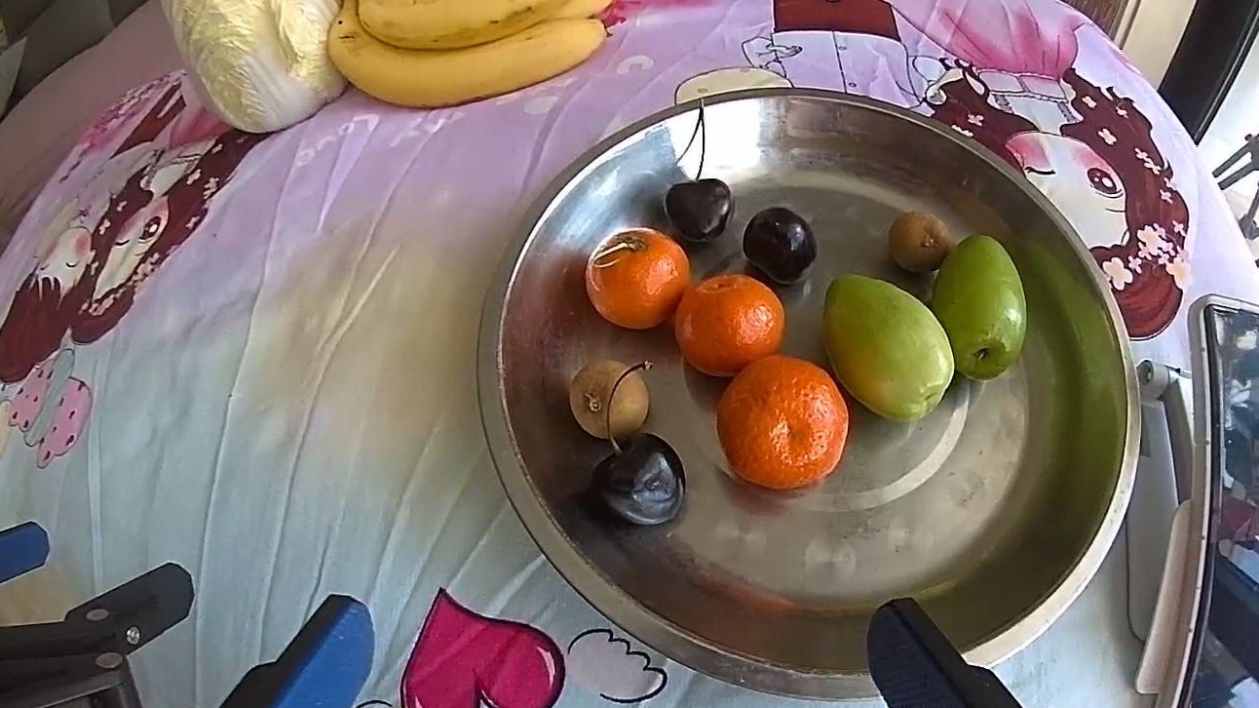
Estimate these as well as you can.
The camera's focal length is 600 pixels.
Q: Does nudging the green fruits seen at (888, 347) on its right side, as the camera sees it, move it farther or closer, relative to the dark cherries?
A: closer
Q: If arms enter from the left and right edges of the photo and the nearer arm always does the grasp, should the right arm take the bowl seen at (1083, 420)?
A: yes
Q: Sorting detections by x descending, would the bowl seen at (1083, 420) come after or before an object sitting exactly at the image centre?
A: before
